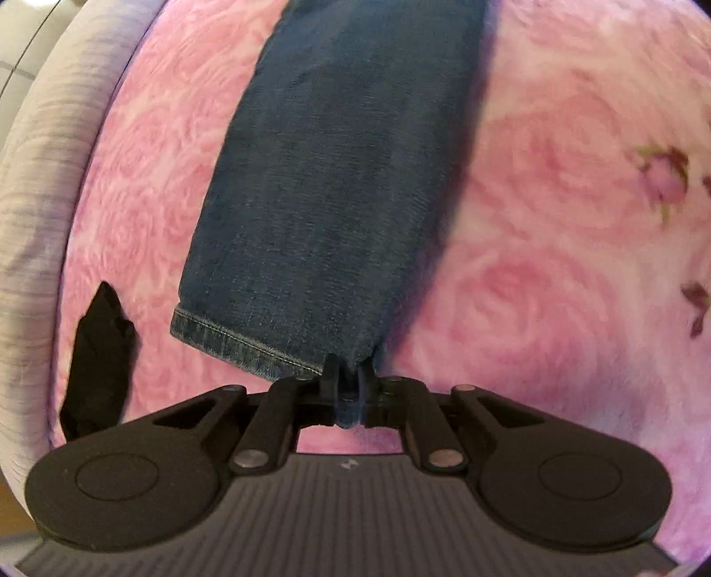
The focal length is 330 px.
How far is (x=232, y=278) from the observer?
19.1 cm

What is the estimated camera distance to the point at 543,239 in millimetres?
143

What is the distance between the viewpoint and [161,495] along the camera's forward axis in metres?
0.046

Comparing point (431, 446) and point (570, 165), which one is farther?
point (570, 165)

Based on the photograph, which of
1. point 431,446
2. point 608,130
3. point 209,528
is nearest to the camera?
point 209,528

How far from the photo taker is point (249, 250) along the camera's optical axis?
19.0 cm

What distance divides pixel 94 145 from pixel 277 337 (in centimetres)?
47.2

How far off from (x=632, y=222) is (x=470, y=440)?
14.3cm

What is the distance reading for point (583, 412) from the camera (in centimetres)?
12.5

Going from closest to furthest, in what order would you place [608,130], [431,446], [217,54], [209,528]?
1. [209,528]
2. [431,446]
3. [608,130]
4. [217,54]

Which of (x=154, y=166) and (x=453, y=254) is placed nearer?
(x=453, y=254)

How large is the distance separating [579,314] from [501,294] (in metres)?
0.041

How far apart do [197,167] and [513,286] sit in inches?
10.20

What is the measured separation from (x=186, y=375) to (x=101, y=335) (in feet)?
0.439

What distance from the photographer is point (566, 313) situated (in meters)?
0.135

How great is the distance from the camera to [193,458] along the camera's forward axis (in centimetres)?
5.7

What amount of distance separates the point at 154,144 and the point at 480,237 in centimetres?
33.6

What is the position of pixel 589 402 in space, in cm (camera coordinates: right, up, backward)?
(11.1, -5.2, -12.4)

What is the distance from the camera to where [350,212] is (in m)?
0.172

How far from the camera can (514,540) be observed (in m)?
0.039

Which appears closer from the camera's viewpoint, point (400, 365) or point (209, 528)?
point (209, 528)

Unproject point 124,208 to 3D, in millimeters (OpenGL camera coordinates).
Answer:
(-258, 94, -292)

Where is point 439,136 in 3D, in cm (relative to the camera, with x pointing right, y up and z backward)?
(4.4, 8.5, -16.0)
